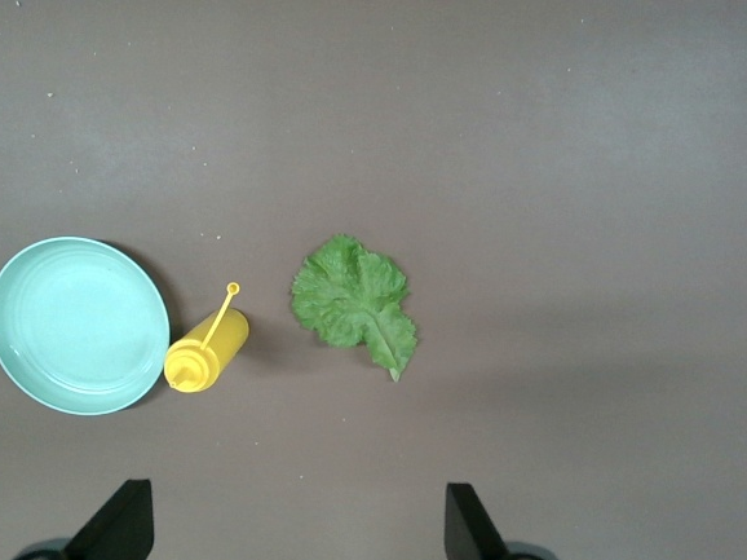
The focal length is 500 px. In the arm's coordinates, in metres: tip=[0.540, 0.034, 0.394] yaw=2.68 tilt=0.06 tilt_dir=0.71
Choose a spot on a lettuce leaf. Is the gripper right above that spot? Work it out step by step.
Lettuce leaf: pixel (349, 290)
Where the gripper would land: (331, 306)
Offset right in the picture ≈ 0.019 m
Offset up in the picture ≈ 0.018 m
Picture right, in the arm's axes = (cos(yaw), sin(yaw)) = (cos(2.68), sin(2.68)) = (-0.895, 0.445)
Picture up, in the arm's axes = (-sin(yaw), cos(yaw)) = (-0.445, -0.895)
Move = offset right × picture right + offset up × picture up = 0.019 × (-0.895, 0.445) + 0.018 × (-0.445, -0.895) = (-0.025, -0.008) m
Goal = tip + move = (0.540, 0.034) + (-0.025, -0.008) = (0.515, 0.026) m
Length of the move = √((-0.025)² + (-0.008)²) = 0.026 m
Lined up (within 0.02 m)? 0.026 ≥ 0.02, so no
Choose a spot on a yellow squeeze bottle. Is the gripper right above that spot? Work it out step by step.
Yellow squeeze bottle: pixel (197, 358)
Where the gripper would land: (331, 306)
Offset right in the picture ≈ -0.107 m
Offset up in the picture ≈ -0.020 m
Picture right, in the arm's axes = (cos(yaw), sin(yaw)) = (cos(2.68), sin(2.68)) = (-0.895, 0.445)
Picture up, in the arm's axes = (-sin(yaw), cos(yaw)) = (-0.445, -0.895)
Move = offset right × picture right + offset up × picture up = -0.107 × (-0.895, 0.445) + (-0.020) × (-0.445, -0.895) = (0.105, -0.030) m
Goal = tip + move = (0.540, 0.034) + (0.105, -0.030) = (0.645, 0.004) m
Length of the move = √(0.105² + (-0.030)²) = 0.109 m
Lined up (within 0.02 m)? 0.109 ≥ 0.02, so no
